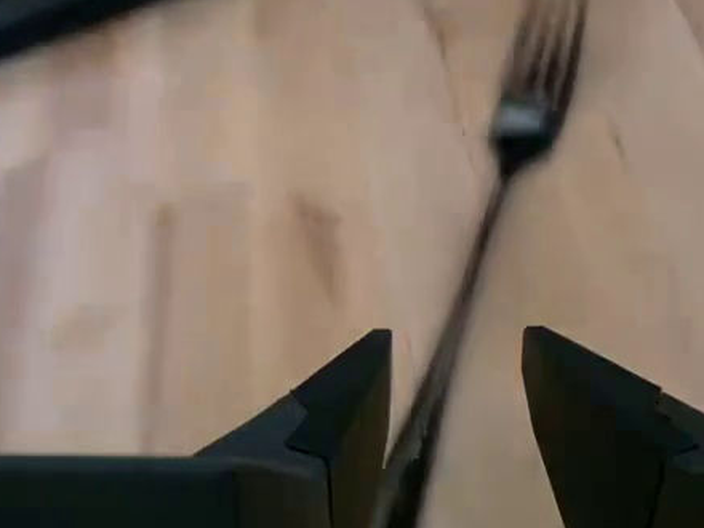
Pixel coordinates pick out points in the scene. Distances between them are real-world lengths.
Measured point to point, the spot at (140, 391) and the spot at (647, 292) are 7.0 inches apart.
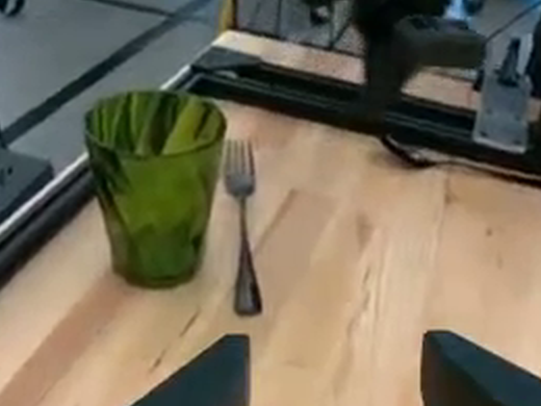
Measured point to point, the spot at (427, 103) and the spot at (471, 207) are 6.7 inches apart.
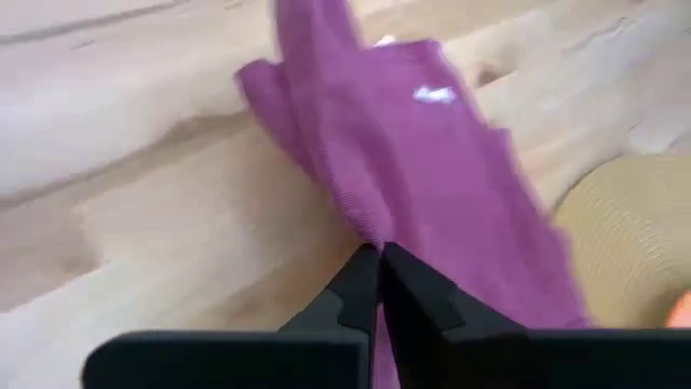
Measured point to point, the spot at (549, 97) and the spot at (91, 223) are 13.9 inches apart.
